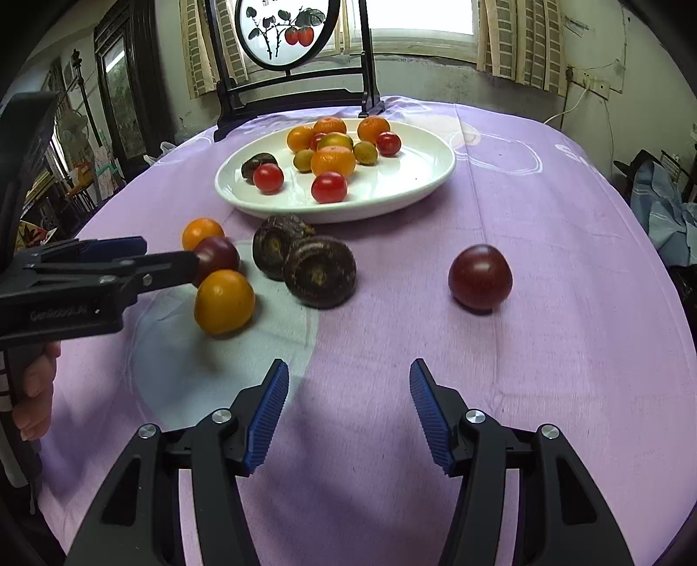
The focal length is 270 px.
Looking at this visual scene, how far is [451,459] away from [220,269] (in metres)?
0.168

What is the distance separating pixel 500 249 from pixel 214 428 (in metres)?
0.212

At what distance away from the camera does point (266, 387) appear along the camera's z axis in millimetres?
93

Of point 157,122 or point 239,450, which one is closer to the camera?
point 239,450

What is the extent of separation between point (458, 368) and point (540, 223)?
0.174m

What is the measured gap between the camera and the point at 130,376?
141 millimetres

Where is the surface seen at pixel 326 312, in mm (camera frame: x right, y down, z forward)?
(-15, 10, 165)

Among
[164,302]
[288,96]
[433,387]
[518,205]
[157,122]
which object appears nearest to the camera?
[433,387]

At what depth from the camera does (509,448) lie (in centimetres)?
6.2

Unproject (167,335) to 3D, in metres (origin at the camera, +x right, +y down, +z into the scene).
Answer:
(-0.133, 0.029, 0.162)

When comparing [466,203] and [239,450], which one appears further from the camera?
[466,203]

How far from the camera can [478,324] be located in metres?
0.148

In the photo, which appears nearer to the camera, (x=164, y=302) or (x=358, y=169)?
(x=164, y=302)

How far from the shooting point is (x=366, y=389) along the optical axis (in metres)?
0.132

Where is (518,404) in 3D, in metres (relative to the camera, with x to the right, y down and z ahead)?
(0.089, 0.057, 0.113)

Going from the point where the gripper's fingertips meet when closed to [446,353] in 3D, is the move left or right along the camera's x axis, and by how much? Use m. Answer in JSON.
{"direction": "right", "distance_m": 0.052}

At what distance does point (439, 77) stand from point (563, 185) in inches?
34.49

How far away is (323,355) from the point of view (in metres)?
0.147

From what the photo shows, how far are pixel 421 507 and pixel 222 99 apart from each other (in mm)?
738

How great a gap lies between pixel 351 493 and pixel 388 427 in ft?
0.123

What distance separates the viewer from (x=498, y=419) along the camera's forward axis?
0.111 metres

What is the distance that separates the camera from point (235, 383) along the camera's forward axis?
0.454 ft

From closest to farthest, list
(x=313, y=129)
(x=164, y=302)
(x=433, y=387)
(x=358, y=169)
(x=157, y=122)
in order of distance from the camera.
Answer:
(x=433, y=387), (x=164, y=302), (x=358, y=169), (x=313, y=129), (x=157, y=122)

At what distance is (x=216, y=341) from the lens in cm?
15.7

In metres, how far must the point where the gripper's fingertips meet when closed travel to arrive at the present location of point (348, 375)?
0.010

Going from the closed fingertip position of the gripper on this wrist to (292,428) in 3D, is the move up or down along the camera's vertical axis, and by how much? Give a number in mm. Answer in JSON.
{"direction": "down", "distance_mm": 29}

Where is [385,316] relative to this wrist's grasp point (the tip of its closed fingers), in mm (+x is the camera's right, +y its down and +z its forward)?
(20, -25, 30)
